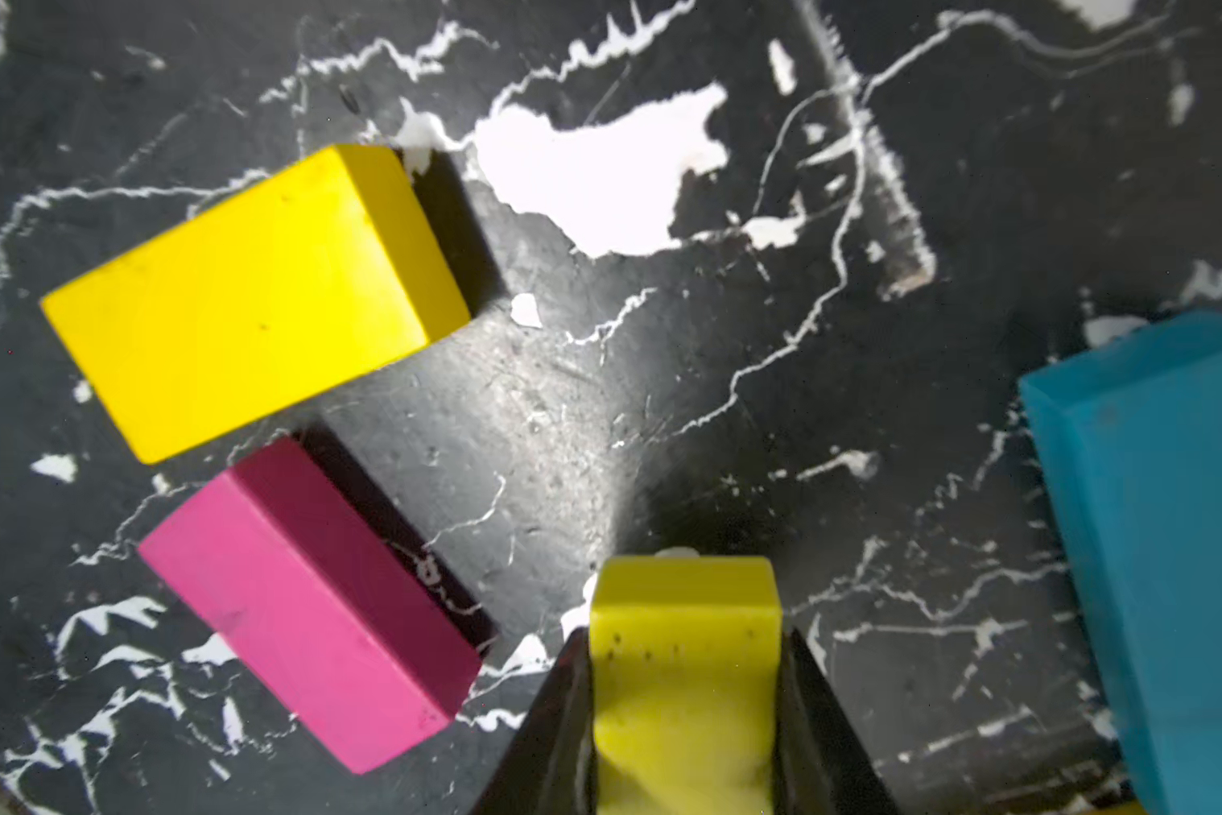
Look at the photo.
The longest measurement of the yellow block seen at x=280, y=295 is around 2.5 inches.
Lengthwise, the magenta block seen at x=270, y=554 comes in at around 2.3 inches.
